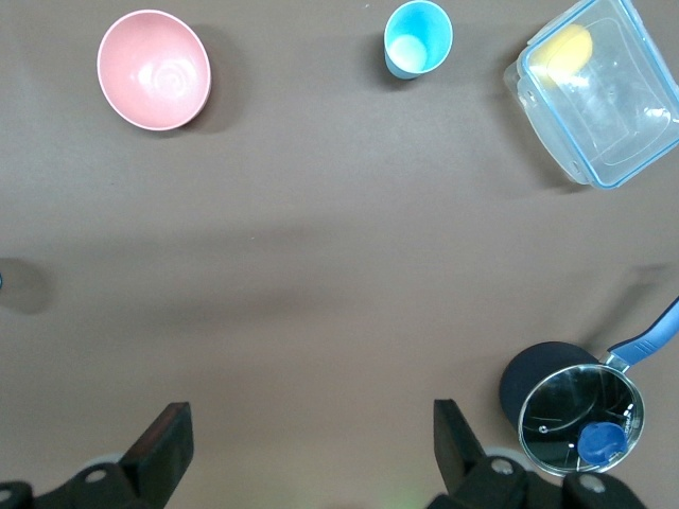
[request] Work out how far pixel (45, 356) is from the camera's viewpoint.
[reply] Pixel (45, 356) sits 62.6 centimetres from the camera.
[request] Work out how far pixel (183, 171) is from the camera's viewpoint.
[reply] Pixel (183, 171) sits 57.0 centimetres from the camera.
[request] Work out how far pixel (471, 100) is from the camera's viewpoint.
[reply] Pixel (471, 100) sits 55.0 centimetres from the camera.
